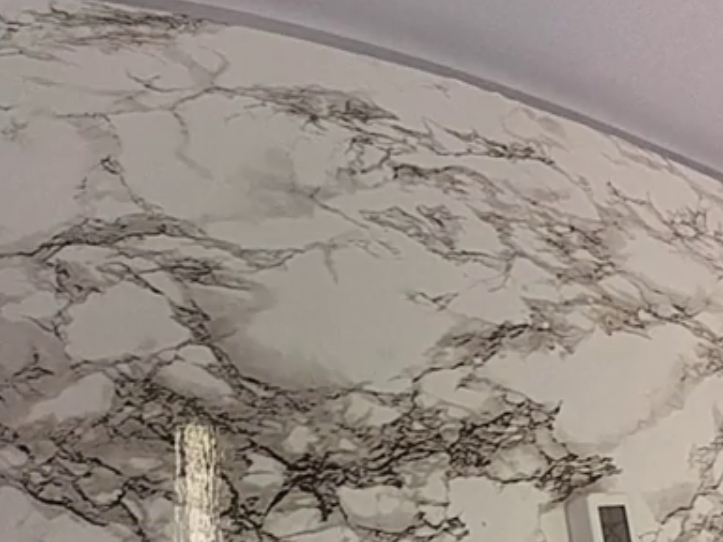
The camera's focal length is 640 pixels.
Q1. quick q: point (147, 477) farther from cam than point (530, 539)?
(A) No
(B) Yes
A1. (A) No

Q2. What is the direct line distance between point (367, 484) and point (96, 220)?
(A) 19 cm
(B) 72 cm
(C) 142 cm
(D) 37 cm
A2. (A) 19 cm

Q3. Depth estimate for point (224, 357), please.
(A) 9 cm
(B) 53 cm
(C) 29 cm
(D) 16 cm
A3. (C) 29 cm

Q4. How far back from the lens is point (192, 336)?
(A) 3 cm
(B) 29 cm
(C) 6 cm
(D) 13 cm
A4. (B) 29 cm

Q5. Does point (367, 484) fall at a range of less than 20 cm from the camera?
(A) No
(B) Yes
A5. (A) No

